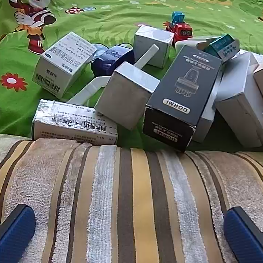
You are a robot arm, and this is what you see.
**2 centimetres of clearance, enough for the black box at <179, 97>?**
no

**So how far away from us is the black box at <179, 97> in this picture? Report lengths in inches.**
It's roughly 6.2 inches from the lens.

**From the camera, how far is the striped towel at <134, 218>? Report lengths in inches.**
The striped towel at <134, 218> sits about 4.1 inches away.

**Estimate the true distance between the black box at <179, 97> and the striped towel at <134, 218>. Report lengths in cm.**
Looks like 9.2 centimetres.

